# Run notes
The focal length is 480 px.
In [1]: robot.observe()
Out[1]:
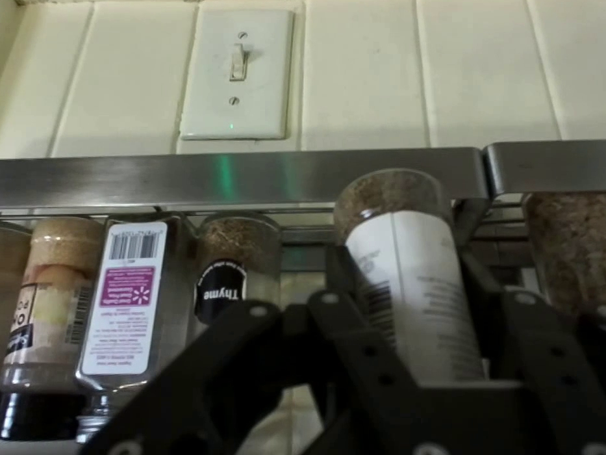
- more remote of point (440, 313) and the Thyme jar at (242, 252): the Thyme jar at (242, 252)
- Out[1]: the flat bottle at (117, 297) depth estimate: 21.6 centimetres
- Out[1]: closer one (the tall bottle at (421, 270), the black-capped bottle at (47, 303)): the tall bottle
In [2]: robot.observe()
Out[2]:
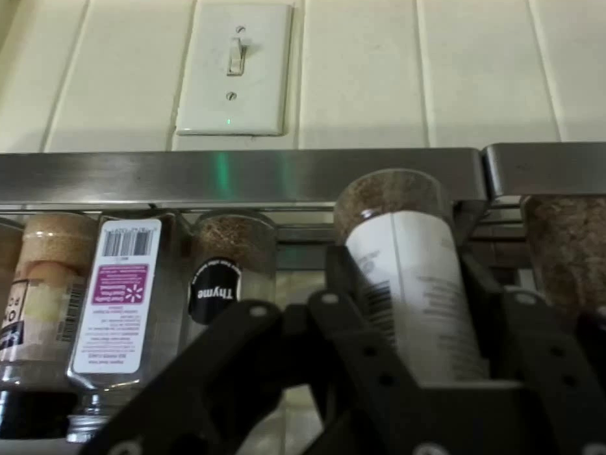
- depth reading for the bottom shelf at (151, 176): 19.9 centimetres
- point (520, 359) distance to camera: 9.7 centimetres
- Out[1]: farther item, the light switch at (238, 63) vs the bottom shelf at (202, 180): the light switch
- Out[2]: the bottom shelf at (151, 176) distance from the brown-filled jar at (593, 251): 17.7 centimetres
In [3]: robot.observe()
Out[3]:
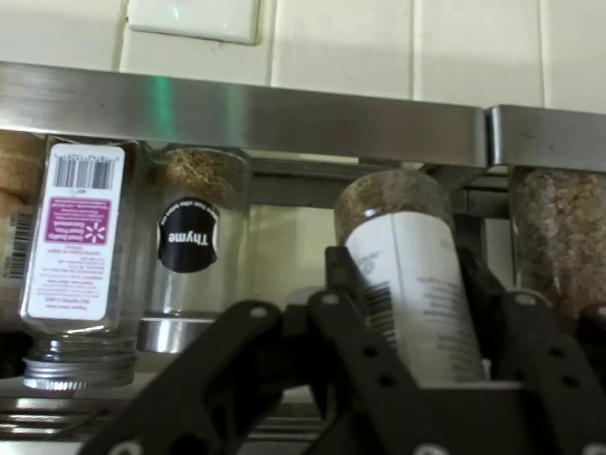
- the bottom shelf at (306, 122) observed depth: 17.4 centimetres
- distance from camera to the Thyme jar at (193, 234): 19.4 centimetres
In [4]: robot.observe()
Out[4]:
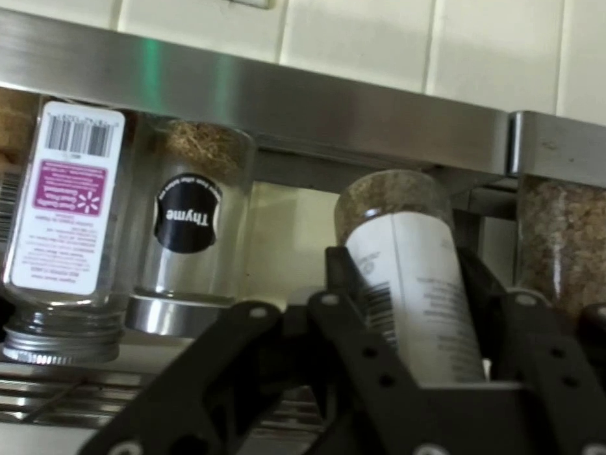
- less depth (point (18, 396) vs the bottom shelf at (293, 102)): the bottom shelf at (293, 102)
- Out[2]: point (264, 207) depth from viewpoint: 19.8 centimetres
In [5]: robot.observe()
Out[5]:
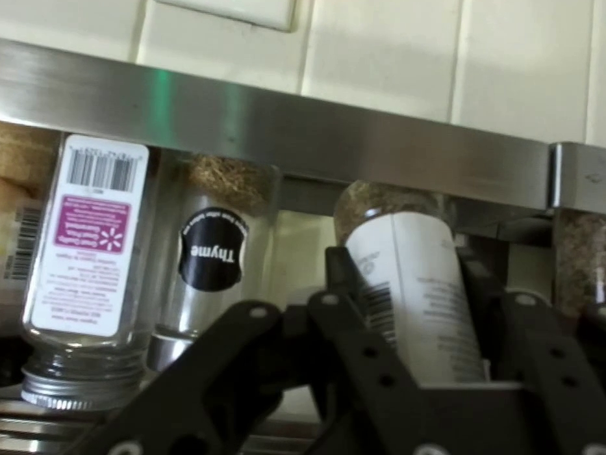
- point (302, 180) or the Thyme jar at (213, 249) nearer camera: the Thyme jar at (213, 249)
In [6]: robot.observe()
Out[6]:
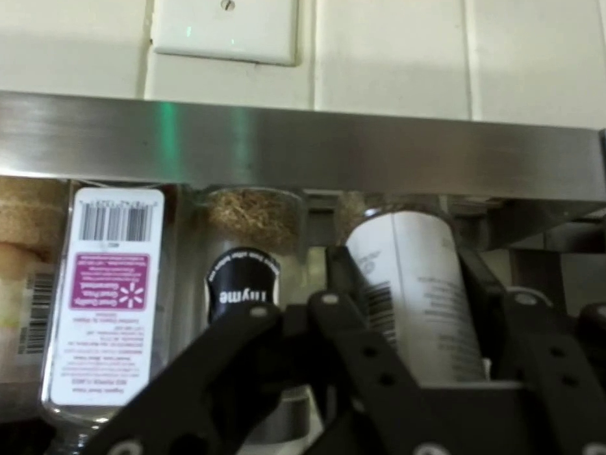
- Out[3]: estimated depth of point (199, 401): 8.9 centimetres
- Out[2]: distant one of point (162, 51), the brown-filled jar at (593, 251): point (162, 51)
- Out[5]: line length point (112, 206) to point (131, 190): 0.9 centimetres
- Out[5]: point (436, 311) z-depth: 13.5 centimetres
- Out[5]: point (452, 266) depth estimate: 14.7 centimetres
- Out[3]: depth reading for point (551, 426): 7.5 centimetres
